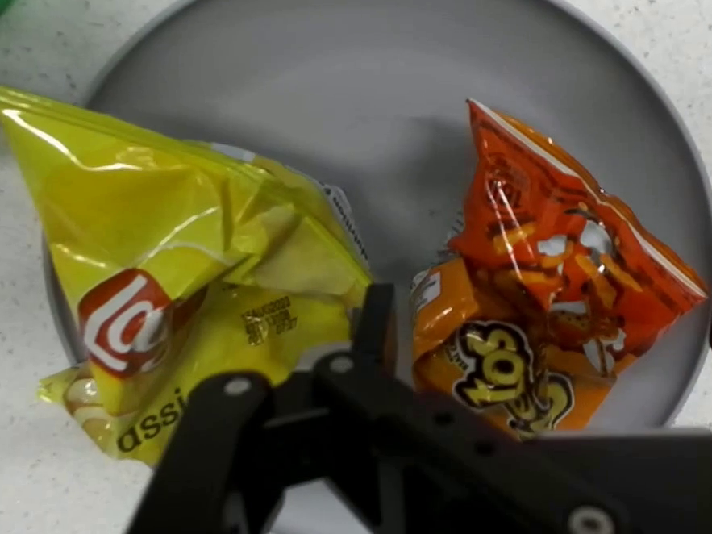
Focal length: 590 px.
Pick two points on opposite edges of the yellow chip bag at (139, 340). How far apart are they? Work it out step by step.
Physical size ≈ 10.1 cm
Edges: (109, 453), (192, 143)
Apparent size = sqrt((192 - 109)^2 + (453 - 143)^2) = 321 px
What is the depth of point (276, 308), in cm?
20.9
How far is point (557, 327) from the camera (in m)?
0.189
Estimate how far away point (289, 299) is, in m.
0.211
